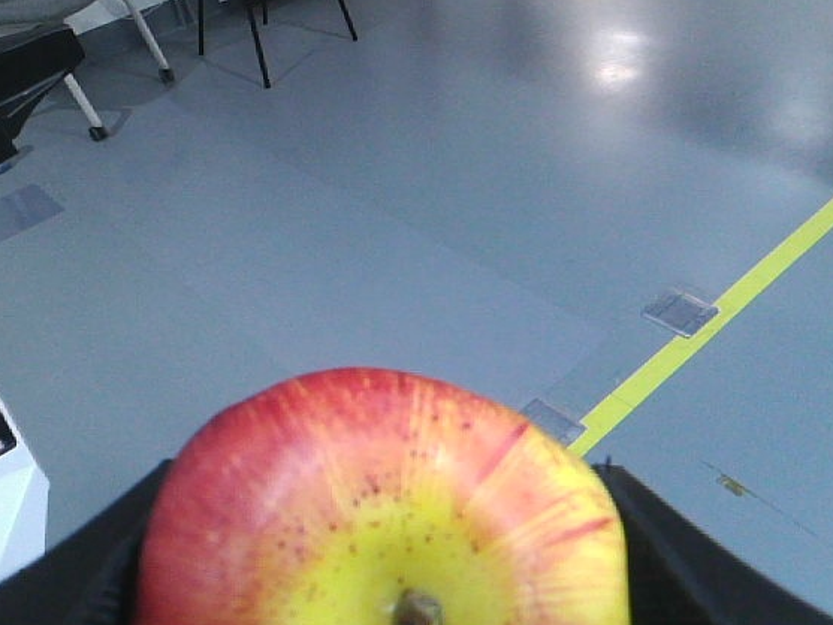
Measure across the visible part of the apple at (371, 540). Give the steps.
Real size ≈ 6.1 cm
Edge pixels: (144, 540), (622, 540)
Size in the image = 622 − 144 = 478 px
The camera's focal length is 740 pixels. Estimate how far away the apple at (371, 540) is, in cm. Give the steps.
Distance = focal length × real size ÷ size in the image = 740 × 6.1 ÷ 478 = 9.4 cm
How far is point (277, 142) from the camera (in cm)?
246.2
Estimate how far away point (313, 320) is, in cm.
177.6
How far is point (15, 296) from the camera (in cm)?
199.5
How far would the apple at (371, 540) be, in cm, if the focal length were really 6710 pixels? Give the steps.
Distance = focal length × real size ÷ size in the image = 6710 × 6.1 ÷ 478 = 85.6 cm
